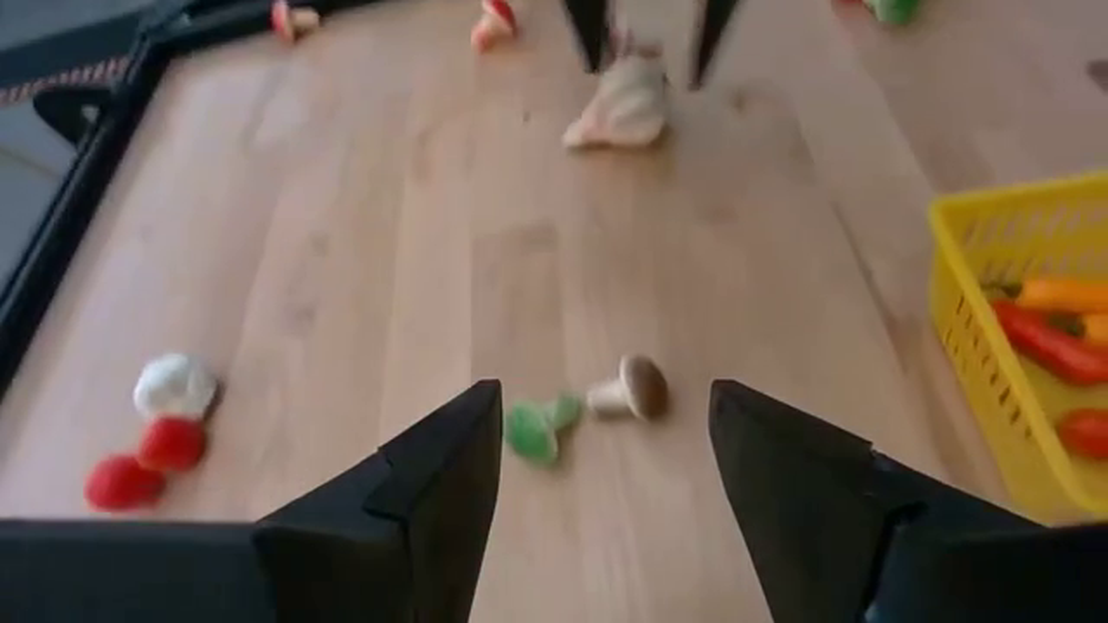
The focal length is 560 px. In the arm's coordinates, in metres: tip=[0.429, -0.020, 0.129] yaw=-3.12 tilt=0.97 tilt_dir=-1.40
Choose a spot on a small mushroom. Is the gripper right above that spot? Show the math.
Small mushroom: pixel (632, 388)
Going straight down, the gripper lands at: (659, 556)
Gap right in the image ≈ -0.003 m
Gap up in the image ≈ 0.059 m
Image right, in the arm's axes = (cos(yaw), sin(yaw)) = (cos(-3.12), sin(-3.12)) = (-1.000, -0.022)
Image up, in the arm's axes = (-sin(yaw), cos(yaw)) = (0.022, -1.000)
Move = gap right · image right + gap up · image up = -0.003 · (-1.000, -0.022) + 0.059 · (0.022, -1.000) = (0.004, -0.059) m
New position = tip + move = (0.429, -0.020) + (0.004, -0.059) = (0.433, -0.079) m
Distance to move = √(0.004² + (-0.059)²) = 0.059 m
Lined up (within 0.02 m)? 0.059 ≥ 0.02, so no
